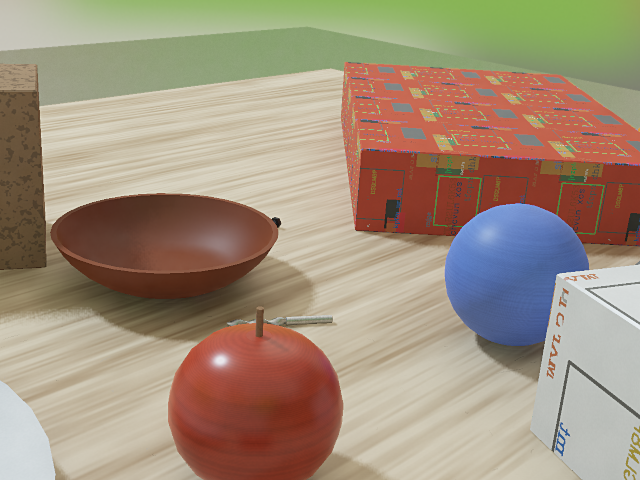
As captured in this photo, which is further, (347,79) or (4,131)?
(347,79)

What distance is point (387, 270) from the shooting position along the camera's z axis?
19.54 inches

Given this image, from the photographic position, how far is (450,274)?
0.406 metres

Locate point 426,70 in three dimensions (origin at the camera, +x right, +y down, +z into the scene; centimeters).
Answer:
(9.7, -15.4, 80.0)

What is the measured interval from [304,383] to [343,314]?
0.519 ft

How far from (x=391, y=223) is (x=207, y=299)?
151 millimetres

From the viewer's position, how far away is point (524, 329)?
0.392 meters

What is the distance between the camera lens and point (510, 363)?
1.323 feet

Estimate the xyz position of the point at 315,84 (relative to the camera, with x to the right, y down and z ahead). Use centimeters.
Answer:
(-0.5, -17.3, 98.0)

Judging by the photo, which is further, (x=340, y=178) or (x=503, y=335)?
(x=340, y=178)

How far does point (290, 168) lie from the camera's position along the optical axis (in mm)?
671

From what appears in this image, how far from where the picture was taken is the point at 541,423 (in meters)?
0.343

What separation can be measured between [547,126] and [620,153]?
71 mm

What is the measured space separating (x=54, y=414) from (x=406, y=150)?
27.7cm

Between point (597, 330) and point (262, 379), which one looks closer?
point (262, 379)

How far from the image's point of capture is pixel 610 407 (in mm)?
304

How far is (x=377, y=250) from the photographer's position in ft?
1.719
